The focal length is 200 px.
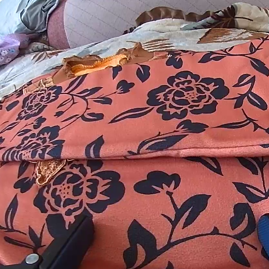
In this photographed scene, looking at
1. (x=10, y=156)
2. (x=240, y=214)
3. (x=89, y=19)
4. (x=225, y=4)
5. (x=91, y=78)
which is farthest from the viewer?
(x=89, y=19)

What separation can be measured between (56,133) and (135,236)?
5.03 inches

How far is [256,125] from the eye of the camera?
4.87 inches

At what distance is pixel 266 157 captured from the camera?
112mm

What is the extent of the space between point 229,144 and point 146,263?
0.274ft

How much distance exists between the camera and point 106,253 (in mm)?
94

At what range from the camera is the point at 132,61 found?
0.263 meters

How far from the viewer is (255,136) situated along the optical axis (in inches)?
4.27

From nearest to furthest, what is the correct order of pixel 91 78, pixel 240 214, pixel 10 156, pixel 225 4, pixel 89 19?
pixel 240 214 → pixel 10 156 → pixel 91 78 → pixel 225 4 → pixel 89 19

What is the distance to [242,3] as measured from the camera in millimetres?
327

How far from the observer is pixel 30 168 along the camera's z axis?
16.6 centimetres

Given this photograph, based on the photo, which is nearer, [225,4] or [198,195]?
[198,195]

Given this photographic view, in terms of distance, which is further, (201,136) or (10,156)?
(10,156)

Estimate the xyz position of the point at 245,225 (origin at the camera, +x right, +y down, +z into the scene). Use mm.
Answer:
(58, 48, 86)

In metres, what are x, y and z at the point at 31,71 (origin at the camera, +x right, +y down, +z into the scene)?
(-0.266, -0.161, 0.438)

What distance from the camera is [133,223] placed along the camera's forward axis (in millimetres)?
104

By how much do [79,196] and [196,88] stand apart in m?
0.139

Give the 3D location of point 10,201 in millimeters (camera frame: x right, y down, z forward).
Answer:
(-110, 52, 140)

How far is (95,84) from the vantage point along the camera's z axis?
23.6cm

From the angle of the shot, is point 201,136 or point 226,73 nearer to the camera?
point 201,136

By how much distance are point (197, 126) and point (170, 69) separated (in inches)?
3.83

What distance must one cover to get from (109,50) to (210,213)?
0.353 meters

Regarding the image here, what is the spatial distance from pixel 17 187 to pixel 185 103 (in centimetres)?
16.7
